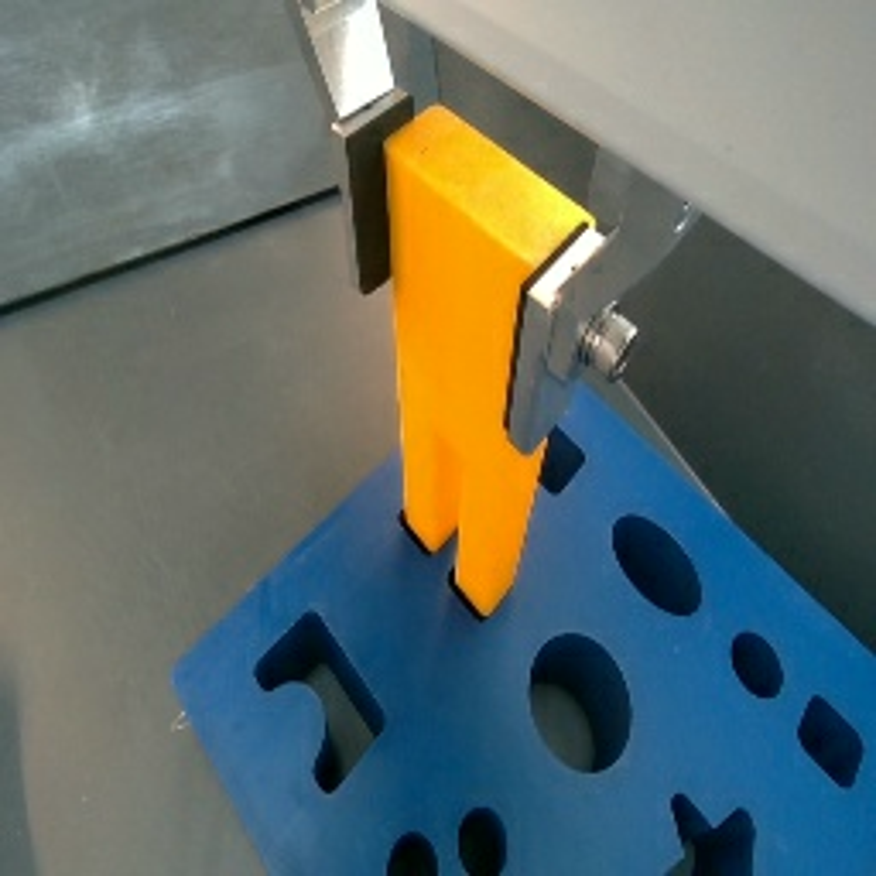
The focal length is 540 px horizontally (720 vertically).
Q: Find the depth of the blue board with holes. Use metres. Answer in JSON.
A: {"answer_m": 0.225}
